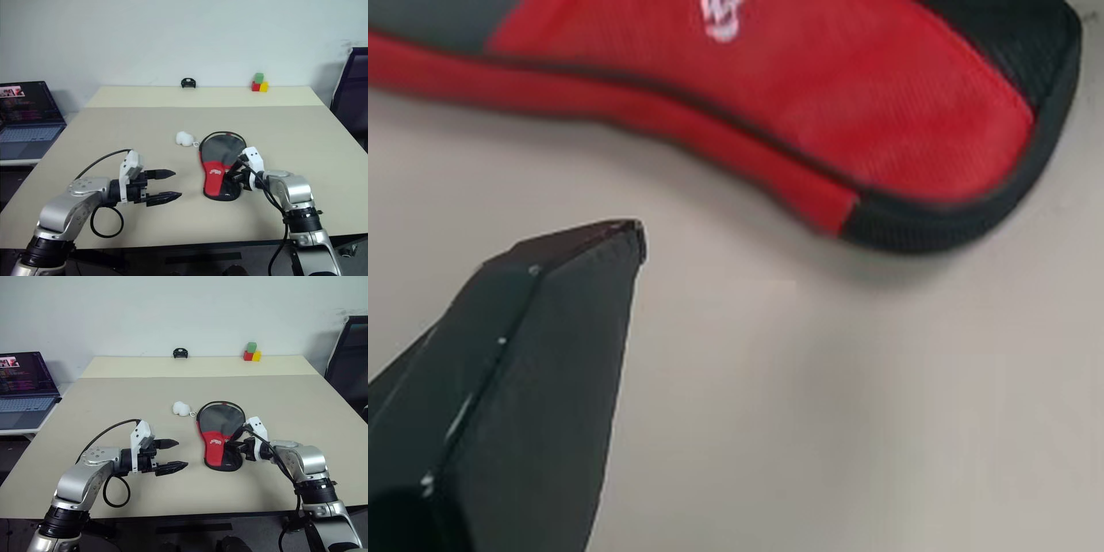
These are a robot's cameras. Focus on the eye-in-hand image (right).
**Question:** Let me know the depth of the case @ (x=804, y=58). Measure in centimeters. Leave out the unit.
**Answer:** 22.7

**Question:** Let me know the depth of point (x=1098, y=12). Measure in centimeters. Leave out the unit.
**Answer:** 27.8

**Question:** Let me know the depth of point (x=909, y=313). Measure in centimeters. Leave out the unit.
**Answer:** 21.0

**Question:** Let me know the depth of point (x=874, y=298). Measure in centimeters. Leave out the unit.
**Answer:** 21.2

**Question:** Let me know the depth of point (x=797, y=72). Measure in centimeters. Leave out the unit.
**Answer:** 22.5

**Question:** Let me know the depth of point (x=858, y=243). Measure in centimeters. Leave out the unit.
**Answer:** 21.4

